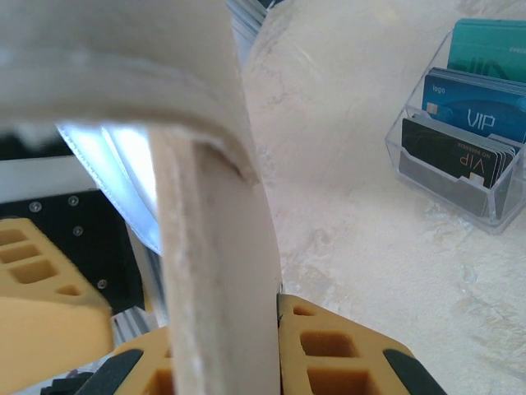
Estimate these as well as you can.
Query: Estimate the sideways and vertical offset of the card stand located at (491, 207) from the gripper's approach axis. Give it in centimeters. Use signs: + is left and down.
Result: [-15.5, 3.3]
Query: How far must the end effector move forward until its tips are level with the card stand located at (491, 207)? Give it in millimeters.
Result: 125
